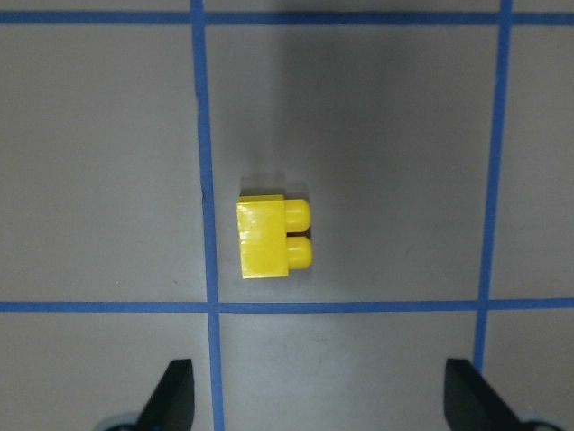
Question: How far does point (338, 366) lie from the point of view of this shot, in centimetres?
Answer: roughly 38.3 cm

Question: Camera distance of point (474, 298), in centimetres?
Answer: roughly 37.1 cm

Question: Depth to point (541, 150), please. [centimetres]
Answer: roughly 34.5 cm

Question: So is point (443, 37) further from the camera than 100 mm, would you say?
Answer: yep

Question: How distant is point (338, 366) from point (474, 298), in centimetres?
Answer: roughly 13.6 cm

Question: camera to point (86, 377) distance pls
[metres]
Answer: roughly 0.383 m

